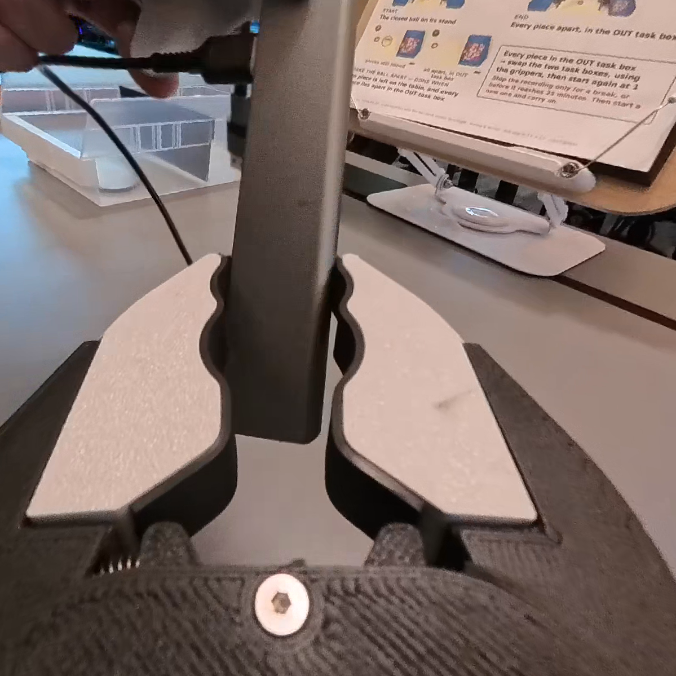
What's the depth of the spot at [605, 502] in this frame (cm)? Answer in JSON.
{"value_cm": 7.3}
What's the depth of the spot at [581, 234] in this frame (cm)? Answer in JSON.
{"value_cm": 53.5}
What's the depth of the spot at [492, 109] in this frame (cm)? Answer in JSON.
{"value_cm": 37.9}
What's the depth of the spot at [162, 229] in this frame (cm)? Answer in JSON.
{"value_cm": 39.2}
